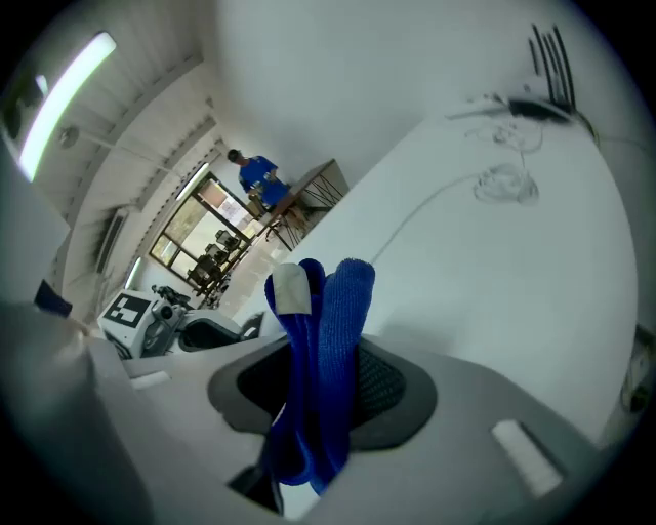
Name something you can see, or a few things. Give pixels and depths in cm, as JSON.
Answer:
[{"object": "cloth", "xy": [333, 390], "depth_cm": 7.4}]

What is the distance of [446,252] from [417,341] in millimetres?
109

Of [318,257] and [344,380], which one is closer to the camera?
[344,380]

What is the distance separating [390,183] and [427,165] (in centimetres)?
9.7

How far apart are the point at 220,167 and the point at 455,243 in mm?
4969

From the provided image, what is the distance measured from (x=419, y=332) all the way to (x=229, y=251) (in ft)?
16.98

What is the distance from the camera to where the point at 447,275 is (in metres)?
0.14

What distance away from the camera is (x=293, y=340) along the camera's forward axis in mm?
86

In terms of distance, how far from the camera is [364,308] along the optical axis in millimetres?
94

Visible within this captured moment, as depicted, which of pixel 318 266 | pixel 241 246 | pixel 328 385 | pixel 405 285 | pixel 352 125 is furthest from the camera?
pixel 241 246

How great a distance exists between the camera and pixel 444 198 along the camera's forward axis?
0.20 m

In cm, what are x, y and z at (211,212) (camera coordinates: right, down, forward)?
(-337.6, -132.8, 383.2)

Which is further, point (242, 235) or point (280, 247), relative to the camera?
point (242, 235)

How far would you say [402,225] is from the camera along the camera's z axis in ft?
0.77

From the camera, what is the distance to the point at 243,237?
446.6 cm

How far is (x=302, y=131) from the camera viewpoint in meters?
1.15

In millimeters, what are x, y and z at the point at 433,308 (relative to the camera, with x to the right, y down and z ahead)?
(108, 51, 135)

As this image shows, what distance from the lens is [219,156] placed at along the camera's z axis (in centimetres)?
316.5
